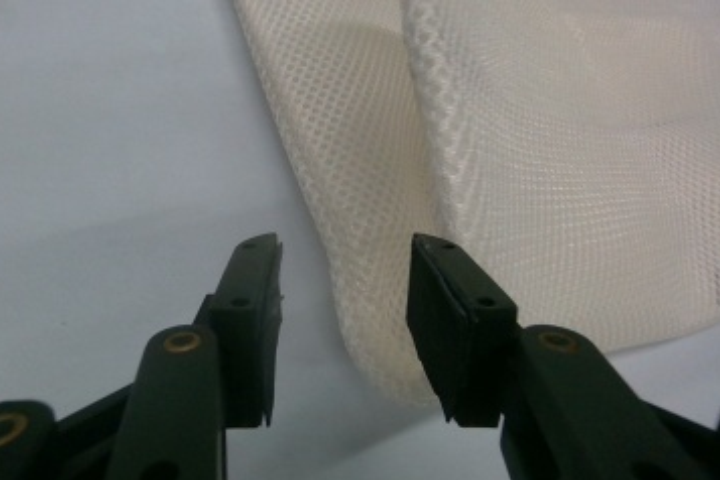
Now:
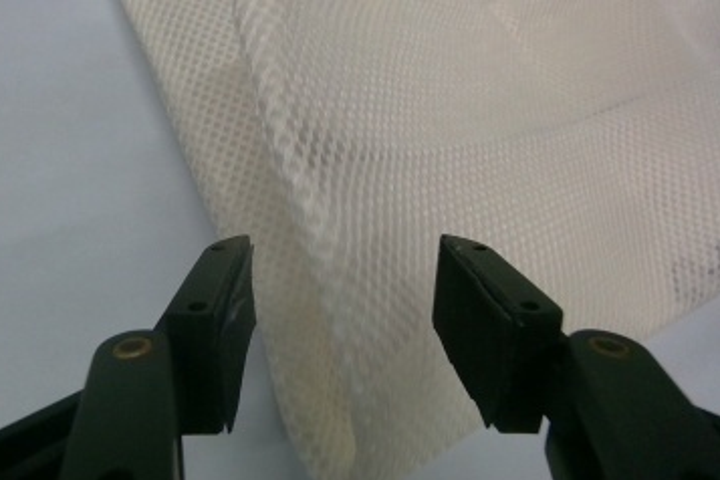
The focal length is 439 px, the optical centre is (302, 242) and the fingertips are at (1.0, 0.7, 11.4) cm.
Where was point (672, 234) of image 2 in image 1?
[717, 243]
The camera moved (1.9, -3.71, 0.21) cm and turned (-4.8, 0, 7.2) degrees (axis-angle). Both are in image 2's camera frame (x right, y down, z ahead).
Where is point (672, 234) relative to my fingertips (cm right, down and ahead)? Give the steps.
Match in image 1: (717, 243)
Lens distortion: small
Corrected for the turn = (717, 243) rotated by (4.8, 0, -7.2) degrees = (715, 154)
Parallax in y = 154 - 234 = -80 px
Pixels from centre = 154 - 242 = -88 px
Depth = (focal length * move down - pixels from centre * move ahead) / parallax = (439 * (-3.71) - (-88) * 0.21) / (-80) = (-1628.69 - (-18.48)) / (-80) = -1610.21 / (-80) = 20.1 cm
Right of the camera: about 17.1 cm
Down from the camera: about -0.3 cm
Offset = (right, down, depth) - fingertips = (17.1, -0.3, 20.1) - (1.0, 0.7, 11.4) = (16.1, -1.0, 8.7) cm
If I closed now, would that point be between the fingertips? no
